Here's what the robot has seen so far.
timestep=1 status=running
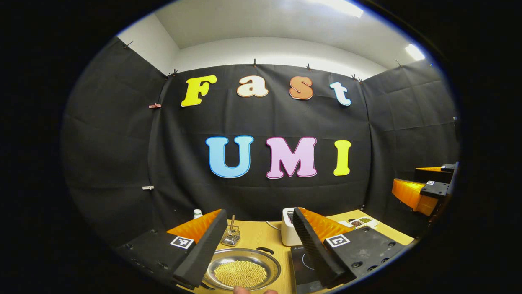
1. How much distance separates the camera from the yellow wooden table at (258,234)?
57.1 cm
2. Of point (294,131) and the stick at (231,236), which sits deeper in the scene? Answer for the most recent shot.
point (294,131)
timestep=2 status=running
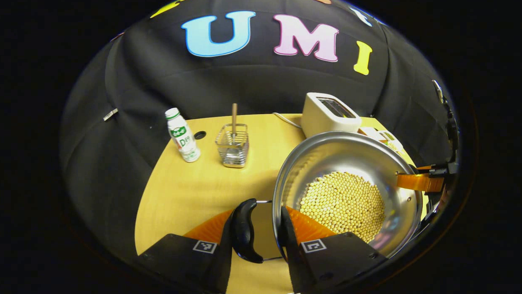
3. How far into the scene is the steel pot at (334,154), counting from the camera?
19.6 cm
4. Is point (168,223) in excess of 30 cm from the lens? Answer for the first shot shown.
yes
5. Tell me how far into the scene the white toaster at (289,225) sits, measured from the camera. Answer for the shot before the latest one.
44.1 cm
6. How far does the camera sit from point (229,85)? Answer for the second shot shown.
43.7 cm
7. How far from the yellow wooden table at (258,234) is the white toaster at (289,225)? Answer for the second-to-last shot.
24.4 cm
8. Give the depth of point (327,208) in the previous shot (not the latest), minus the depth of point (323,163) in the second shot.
61.6 cm
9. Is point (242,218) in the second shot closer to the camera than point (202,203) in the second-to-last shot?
yes
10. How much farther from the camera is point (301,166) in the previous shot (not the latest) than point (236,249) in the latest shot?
76.5 cm
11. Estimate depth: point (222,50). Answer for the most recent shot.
32.0 cm
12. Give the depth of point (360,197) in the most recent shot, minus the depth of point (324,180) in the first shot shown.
-66.0 cm
